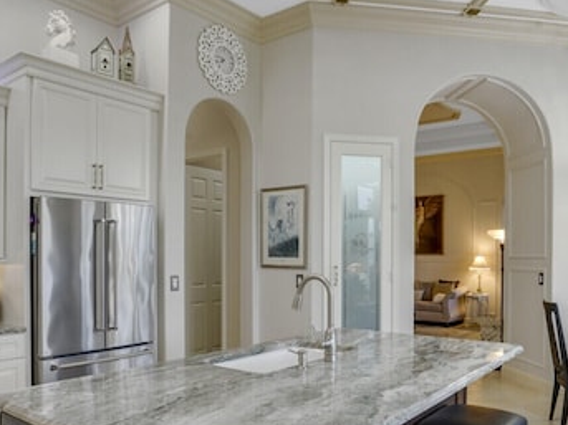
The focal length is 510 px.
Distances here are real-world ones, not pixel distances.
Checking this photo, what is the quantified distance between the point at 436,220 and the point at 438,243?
1.52 feet

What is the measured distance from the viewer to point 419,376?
1784 mm

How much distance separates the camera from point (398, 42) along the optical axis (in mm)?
4695

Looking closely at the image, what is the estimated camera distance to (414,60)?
4.71m

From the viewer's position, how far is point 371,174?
4.59 meters

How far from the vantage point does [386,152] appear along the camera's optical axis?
4599 mm

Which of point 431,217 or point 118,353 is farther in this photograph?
point 431,217

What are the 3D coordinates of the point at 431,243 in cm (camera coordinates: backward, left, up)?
(-994, -297, -65)

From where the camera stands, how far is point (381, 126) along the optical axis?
15.2 feet

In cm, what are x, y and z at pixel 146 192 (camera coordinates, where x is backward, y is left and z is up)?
(-398, 104, 14)

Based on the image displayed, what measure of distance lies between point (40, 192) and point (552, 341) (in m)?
3.74

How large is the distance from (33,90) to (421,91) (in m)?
3.15

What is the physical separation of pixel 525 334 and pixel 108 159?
4.38 metres

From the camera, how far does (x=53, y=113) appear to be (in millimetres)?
3509

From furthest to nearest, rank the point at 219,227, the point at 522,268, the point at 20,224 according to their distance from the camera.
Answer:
1. the point at 219,227
2. the point at 522,268
3. the point at 20,224

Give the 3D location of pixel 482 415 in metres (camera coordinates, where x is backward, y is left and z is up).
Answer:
(-2.05, -0.86, -0.88)

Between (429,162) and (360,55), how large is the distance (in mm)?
5696

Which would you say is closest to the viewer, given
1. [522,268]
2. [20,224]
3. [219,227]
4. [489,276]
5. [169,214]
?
[20,224]

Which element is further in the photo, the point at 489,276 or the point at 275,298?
the point at 489,276

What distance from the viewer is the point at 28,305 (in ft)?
10.9

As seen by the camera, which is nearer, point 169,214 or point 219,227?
point 169,214

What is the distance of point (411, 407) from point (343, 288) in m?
3.04

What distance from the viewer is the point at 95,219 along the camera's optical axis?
11.6 feet
